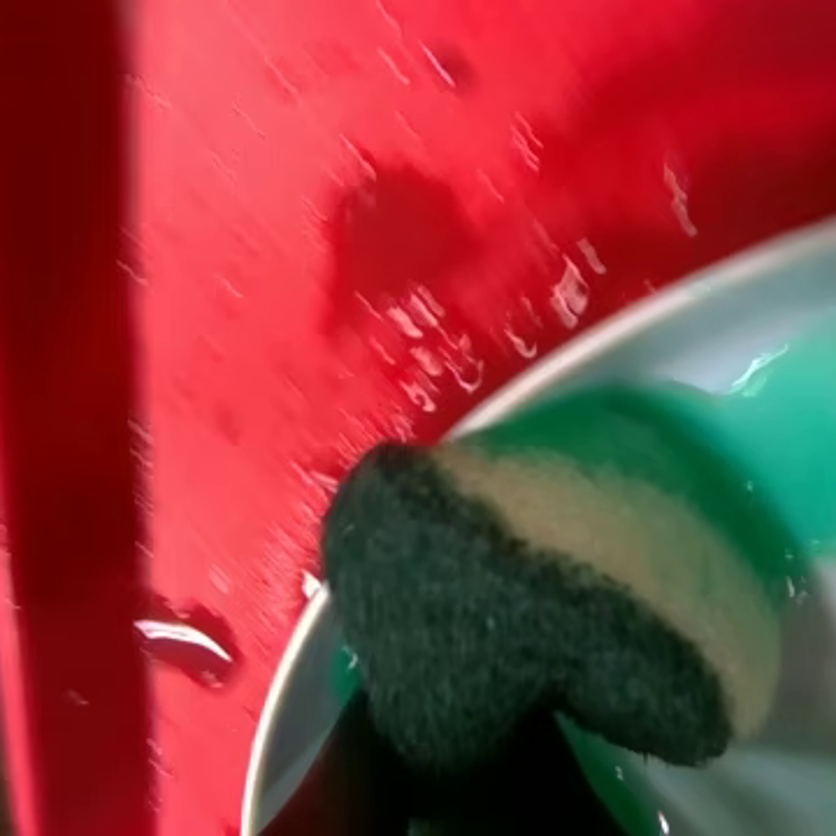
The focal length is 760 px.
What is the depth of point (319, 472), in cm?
9.9
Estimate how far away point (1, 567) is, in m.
0.095
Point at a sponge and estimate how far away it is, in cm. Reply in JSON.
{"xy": [551, 546], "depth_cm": 7.1}
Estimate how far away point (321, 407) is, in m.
0.096
